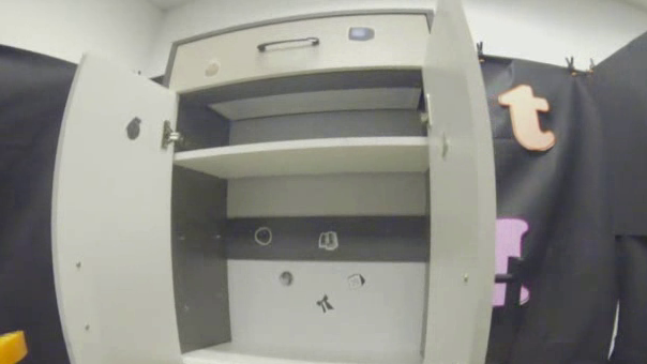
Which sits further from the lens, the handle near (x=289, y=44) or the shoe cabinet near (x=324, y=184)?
The shoe cabinet.
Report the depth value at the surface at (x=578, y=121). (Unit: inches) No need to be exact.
40 in.
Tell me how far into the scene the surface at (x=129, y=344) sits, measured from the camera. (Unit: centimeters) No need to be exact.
42 cm.
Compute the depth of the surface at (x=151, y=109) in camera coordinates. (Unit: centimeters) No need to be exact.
56 cm.
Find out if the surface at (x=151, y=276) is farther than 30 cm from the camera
Yes.
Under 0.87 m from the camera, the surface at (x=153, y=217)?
Yes.
